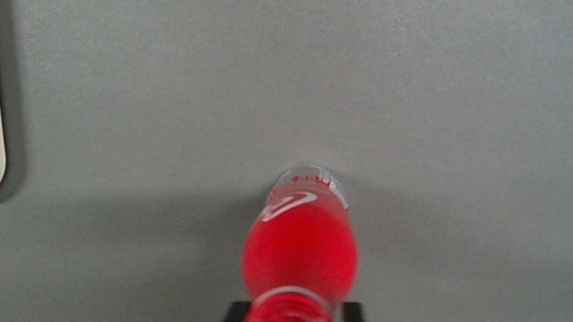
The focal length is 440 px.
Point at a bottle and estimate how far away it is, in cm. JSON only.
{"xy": [299, 253], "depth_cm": 16.9}
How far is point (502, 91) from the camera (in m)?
0.286
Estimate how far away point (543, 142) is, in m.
0.292
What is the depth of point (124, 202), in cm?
29.9
